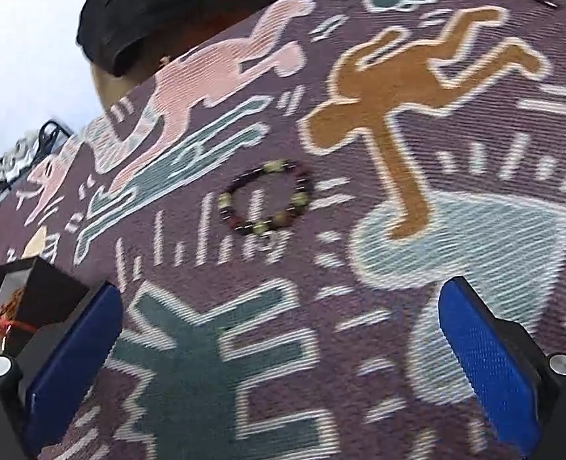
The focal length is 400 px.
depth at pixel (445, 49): 0.258 metres
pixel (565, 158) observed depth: 0.173 metres
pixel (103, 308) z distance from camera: 0.103 metres
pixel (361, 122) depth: 0.264 metres
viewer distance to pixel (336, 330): 0.198 metres
